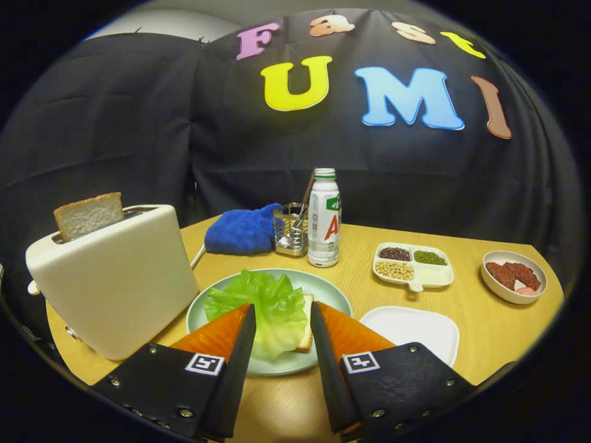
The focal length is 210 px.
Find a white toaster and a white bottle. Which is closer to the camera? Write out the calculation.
White toaster: pixel (113, 277), depth ≈ 14.7 cm
White bottle: pixel (326, 198), depth ≈ 34.7 cm
Compare the depths: 14.7 < 34.7
Closer to the camera: white toaster
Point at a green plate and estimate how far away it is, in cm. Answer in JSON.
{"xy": [292, 362], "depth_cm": 16.6}
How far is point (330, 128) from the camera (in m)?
0.635
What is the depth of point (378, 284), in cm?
31.2
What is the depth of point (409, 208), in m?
0.592
